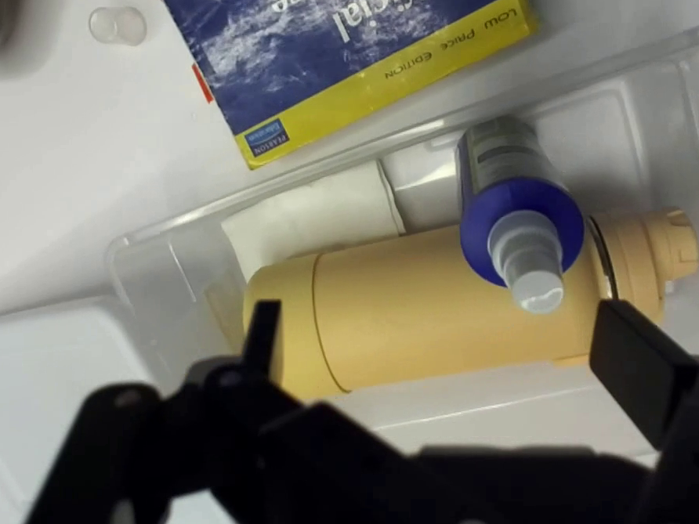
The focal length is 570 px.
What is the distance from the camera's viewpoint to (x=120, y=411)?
10.2 cm

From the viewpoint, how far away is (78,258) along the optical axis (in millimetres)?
456

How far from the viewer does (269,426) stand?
94 millimetres

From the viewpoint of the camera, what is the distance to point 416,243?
33.7cm

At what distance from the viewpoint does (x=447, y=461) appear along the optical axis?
0.316 feet

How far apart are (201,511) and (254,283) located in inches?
6.30

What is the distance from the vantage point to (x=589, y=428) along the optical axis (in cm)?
40.4

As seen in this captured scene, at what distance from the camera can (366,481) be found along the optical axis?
8.2 cm

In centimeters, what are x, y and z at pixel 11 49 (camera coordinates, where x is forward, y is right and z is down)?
(40.0, -24.2, -15.2)

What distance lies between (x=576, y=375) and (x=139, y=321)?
0.932 feet

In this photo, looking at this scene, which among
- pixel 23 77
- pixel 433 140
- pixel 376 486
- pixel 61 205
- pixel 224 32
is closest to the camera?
pixel 376 486

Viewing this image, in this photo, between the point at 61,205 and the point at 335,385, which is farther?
the point at 61,205

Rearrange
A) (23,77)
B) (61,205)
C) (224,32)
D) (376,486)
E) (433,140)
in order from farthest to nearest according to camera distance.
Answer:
(61,205) > (23,77) > (433,140) > (224,32) > (376,486)

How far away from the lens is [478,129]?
343 millimetres

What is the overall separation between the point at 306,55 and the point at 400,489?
0.29 meters

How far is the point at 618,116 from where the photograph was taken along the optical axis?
0.35 m

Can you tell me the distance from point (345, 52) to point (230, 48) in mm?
69

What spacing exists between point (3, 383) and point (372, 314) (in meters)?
0.33

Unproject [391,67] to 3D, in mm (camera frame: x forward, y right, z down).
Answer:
(322, 23, -109)

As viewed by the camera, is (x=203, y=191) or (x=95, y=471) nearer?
(x=95, y=471)

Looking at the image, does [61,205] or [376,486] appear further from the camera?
[61,205]

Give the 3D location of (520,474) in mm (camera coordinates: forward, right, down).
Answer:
(93, 27, 34)

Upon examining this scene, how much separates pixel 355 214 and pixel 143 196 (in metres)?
0.16
